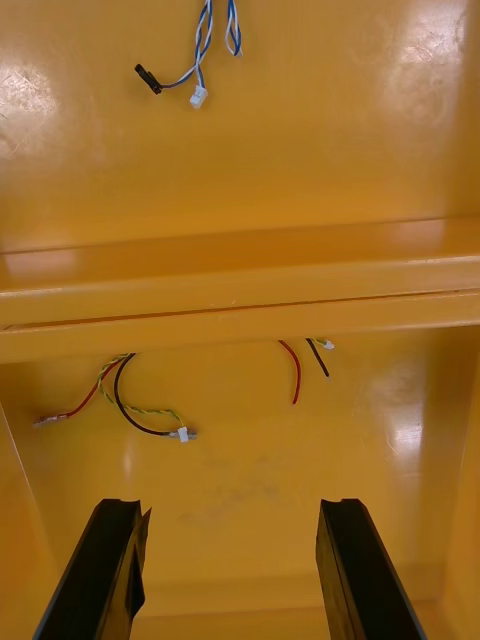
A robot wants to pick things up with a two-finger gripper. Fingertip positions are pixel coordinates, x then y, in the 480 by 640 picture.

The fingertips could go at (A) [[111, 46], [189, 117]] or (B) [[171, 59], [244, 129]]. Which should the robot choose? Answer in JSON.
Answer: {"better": "A", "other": "misses"}

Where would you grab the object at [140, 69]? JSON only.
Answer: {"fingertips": [[132, 105], [171, 59]]}

